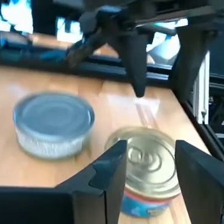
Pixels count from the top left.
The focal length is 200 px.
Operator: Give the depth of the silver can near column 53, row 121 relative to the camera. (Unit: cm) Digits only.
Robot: 21.3
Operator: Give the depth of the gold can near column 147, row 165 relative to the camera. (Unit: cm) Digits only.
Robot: 18.4
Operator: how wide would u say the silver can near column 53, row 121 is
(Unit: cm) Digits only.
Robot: 7.7
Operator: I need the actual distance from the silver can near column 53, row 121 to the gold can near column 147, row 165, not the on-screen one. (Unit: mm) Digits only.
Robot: 108
